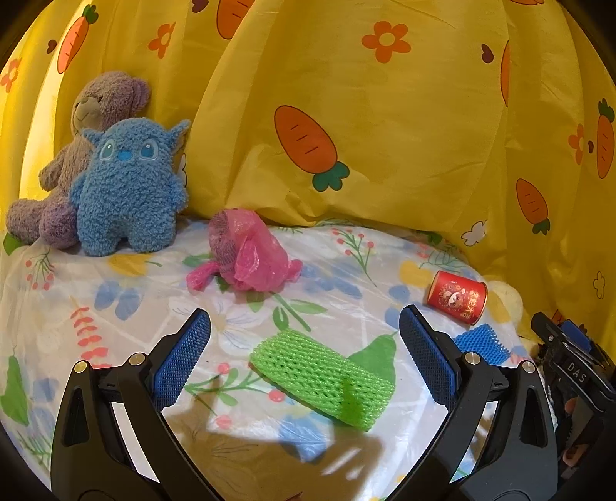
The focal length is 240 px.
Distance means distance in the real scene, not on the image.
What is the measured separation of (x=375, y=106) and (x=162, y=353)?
381mm

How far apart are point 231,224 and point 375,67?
319mm

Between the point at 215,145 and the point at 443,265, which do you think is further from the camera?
the point at 443,265

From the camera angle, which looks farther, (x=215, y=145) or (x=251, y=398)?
(x=215, y=145)

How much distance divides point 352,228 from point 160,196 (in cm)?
31.7

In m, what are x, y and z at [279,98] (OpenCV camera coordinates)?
(-0.038, -0.226, 0.308)

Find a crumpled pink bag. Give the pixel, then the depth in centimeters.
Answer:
[250,256], 24.0 centimeters

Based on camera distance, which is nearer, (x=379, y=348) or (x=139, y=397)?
(x=139, y=397)

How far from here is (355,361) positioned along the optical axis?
0.22m

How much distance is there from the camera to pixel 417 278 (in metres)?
0.36

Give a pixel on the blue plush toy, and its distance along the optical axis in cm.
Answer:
(129,189), 23.8 cm

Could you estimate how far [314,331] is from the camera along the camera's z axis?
245 mm

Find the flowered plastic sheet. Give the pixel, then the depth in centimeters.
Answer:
[347, 266], 35.2 centimeters

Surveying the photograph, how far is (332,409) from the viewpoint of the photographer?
152mm

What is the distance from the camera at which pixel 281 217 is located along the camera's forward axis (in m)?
0.37

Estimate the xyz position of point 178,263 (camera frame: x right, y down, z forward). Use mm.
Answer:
(-166, 24, 276)

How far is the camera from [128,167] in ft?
0.77

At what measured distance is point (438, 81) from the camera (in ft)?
0.76

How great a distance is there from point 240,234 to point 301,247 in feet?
0.45

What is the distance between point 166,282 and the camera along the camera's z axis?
24.7 cm

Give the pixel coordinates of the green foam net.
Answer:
(323, 376)
